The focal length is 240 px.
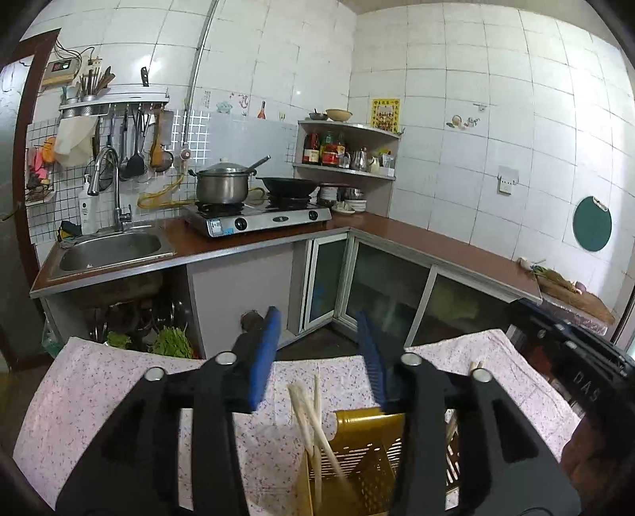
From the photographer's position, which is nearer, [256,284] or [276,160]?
[256,284]

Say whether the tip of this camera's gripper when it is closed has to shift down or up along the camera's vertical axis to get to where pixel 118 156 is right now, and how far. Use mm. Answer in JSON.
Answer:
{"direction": "up", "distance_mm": 480}

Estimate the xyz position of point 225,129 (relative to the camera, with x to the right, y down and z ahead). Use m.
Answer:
(-0.541, -0.729, 1.239)

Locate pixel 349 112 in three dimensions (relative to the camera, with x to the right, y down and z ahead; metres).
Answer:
(0.217, -0.964, 1.472)

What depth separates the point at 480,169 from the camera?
1297 mm

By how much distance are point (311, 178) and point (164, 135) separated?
1.111 m

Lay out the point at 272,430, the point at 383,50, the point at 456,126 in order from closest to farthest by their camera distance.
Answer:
the point at 272,430, the point at 456,126, the point at 383,50

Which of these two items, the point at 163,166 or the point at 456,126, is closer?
the point at 163,166

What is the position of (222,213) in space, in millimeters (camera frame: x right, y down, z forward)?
(-410, -173, 993)

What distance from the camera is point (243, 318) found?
112.9 centimetres

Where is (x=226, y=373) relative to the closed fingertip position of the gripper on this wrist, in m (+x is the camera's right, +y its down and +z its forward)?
(-0.030, 0.005, -0.060)

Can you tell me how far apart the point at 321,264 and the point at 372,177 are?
961mm

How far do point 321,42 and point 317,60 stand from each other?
190mm

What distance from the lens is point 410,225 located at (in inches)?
67.16

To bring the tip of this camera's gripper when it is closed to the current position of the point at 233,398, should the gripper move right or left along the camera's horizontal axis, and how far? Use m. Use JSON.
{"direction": "left", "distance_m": 0.026}

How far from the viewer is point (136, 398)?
0.052 meters

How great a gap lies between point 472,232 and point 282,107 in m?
1.550

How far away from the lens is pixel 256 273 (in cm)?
110.7

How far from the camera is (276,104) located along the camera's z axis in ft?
4.659

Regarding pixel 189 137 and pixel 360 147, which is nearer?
pixel 189 137

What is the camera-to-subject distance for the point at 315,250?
1.266 meters

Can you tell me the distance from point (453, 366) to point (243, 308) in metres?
0.940

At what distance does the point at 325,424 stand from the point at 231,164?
1.025 m

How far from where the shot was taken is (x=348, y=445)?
16.4 cm

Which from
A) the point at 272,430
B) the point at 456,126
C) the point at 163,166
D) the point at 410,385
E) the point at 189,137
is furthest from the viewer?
the point at 456,126

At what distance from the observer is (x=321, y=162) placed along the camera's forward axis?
5.515ft

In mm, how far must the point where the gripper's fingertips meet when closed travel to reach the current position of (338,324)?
1563
